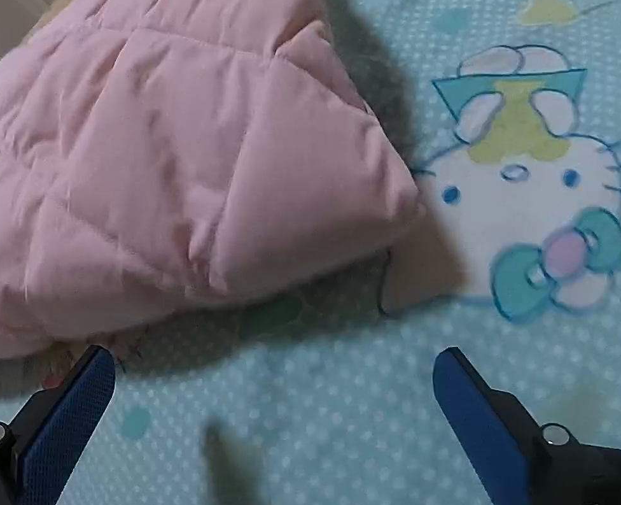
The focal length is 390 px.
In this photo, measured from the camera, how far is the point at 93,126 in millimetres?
118

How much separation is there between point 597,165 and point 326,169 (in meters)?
0.099

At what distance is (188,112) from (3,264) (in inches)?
4.06

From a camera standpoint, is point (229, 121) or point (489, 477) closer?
point (489, 477)

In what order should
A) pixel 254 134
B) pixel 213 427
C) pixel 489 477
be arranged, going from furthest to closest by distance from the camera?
pixel 213 427
pixel 254 134
pixel 489 477

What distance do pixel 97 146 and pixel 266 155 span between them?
6.3 cm

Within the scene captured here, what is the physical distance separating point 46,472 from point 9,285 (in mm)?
100

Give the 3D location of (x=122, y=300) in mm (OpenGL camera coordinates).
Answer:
(-63, -16, -120)

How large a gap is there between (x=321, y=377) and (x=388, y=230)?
0.174 ft

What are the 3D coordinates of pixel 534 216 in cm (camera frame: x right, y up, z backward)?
(7.4, 1.1, -11.4)

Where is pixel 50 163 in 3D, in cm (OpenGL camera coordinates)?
(-10.1, 3.5, -12.6)

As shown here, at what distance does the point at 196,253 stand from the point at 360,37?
0.149 m

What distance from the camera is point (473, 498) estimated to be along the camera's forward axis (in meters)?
0.087

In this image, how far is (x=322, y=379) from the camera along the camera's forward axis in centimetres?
12.3

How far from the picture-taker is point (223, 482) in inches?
4.70

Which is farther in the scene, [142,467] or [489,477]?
[142,467]

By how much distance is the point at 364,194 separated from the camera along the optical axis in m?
0.100

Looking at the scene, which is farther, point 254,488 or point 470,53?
point 470,53

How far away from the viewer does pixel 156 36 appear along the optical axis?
0.400 feet

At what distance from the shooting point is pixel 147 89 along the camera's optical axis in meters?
0.116

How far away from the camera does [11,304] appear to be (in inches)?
5.14

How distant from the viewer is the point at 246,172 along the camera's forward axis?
0.336 ft

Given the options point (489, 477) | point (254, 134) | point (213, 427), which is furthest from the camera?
point (213, 427)
